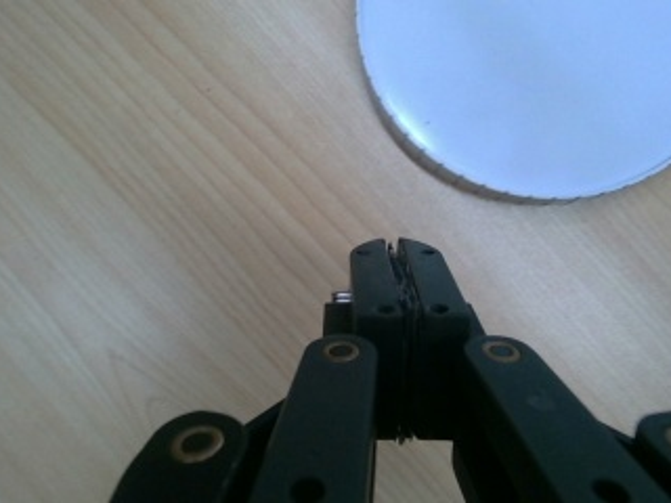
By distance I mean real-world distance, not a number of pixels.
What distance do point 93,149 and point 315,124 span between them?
0.11m

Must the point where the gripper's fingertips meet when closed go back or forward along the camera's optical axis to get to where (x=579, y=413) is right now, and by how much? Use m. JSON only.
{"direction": "back", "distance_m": 0.056}

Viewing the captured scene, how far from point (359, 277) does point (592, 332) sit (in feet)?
0.51

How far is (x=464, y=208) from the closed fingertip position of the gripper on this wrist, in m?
0.11

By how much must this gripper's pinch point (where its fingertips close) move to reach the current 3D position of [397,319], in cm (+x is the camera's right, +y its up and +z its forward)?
(-0.2, -0.6, -3.2)

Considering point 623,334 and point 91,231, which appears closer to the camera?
point 623,334

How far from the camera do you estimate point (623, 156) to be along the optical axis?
0.610ft

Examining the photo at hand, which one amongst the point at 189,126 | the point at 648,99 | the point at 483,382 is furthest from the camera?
the point at 189,126

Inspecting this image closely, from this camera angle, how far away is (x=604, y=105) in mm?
189

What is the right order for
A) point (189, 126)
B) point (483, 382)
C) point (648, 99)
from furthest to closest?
point (189, 126) > point (648, 99) > point (483, 382)

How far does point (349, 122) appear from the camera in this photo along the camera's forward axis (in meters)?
0.21

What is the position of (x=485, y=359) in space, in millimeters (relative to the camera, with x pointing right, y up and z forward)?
(23, -16, 68)

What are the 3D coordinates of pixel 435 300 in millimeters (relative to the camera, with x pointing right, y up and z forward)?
(18, -9, 83)

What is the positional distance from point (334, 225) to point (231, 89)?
0.08 m

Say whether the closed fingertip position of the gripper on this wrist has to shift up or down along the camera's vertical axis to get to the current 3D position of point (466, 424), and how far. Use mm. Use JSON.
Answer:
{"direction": "down", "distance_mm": 22}

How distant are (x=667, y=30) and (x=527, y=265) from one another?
0.12 m

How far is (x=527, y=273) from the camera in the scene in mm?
202

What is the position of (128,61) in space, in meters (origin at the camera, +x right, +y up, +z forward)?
(-0.101, 0.093, 0.227)

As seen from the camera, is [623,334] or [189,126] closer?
[623,334]

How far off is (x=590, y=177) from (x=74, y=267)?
0.24 meters

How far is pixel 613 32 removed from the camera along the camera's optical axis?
0.19 metres

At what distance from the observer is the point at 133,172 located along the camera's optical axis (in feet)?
0.74

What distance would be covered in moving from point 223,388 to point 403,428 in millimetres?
153

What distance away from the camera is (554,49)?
0.19 meters

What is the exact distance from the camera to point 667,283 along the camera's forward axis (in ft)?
0.64

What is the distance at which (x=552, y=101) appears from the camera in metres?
0.19

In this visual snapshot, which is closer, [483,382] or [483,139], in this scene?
[483,382]
